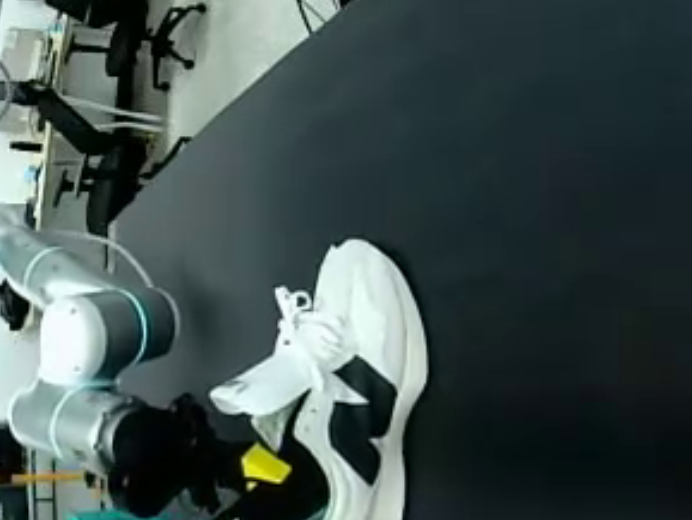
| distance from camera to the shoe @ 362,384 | 40.7 centimeters. |
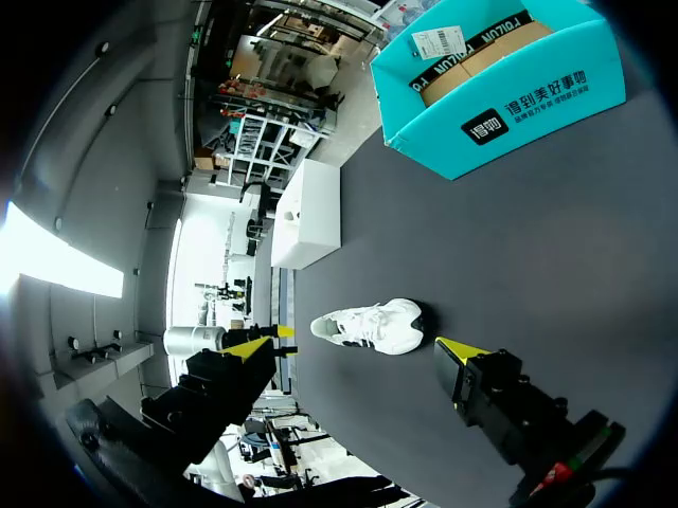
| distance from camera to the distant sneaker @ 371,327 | 39.2 centimeters. |
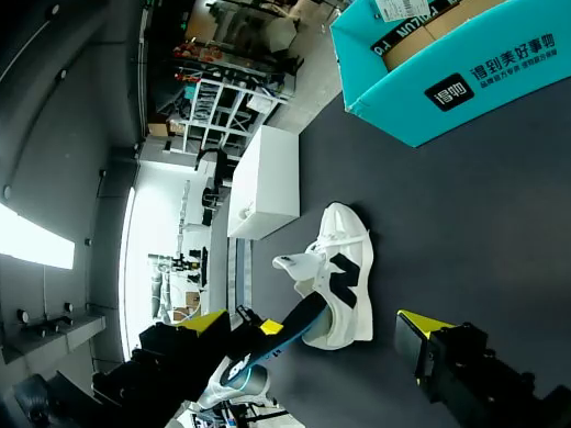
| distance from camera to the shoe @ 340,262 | 39.3 centimeters. |
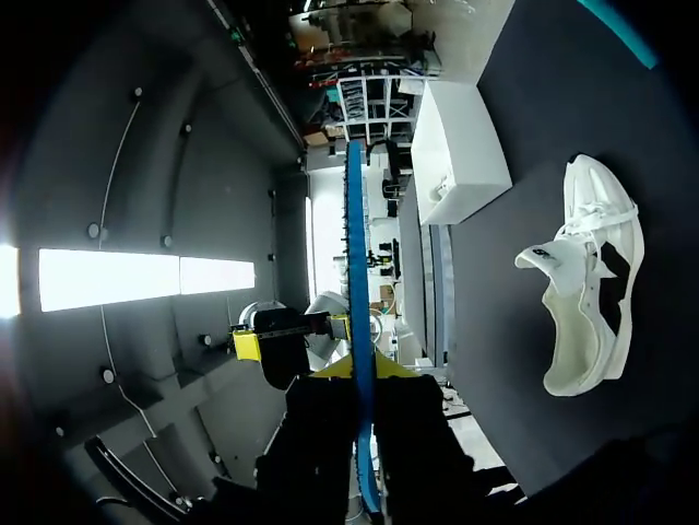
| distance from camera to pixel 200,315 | 247.8 centimeters. |
